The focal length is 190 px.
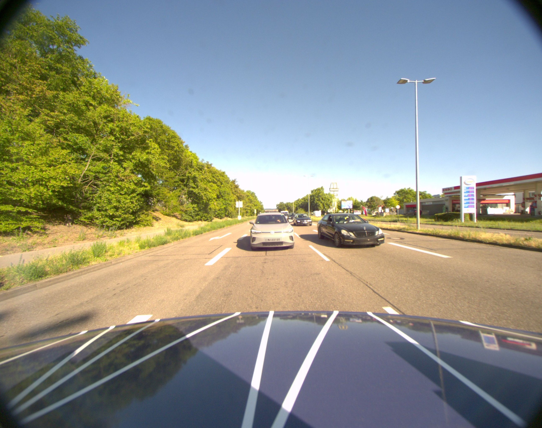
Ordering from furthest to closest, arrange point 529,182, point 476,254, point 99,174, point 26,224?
point 529,182 > point 99,174 > point 26,224 > point 476,254

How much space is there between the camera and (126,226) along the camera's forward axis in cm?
1419

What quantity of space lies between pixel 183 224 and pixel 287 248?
17.5 m

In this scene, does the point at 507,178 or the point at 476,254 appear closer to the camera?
the point at 476,254

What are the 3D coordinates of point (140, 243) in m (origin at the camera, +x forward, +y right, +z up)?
(8.23, -5.70, -1.21)

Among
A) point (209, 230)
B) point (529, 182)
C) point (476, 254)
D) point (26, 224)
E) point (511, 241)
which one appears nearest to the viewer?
point (476, 254)

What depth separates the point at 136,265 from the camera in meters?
6.89

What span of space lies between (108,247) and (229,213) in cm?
4126

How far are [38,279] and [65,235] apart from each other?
779 cm

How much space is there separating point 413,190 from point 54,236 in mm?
90402

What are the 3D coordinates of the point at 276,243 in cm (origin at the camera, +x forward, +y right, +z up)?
(748, 19, -106)

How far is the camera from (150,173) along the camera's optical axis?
1457cm

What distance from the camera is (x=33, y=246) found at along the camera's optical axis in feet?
26.2

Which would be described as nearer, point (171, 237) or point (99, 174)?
point (171, 237)

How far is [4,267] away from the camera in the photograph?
5842 millimetres

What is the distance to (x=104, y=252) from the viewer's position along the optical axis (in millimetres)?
7035

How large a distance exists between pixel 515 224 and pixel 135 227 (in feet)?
122

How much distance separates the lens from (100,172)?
1199cm

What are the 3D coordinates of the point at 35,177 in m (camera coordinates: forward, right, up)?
(8.41, -10.46, 1.70)

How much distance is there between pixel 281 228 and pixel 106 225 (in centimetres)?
1126

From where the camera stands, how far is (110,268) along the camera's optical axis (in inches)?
250

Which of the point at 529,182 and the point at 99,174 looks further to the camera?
the point at 529,182

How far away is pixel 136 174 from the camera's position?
1519 cm
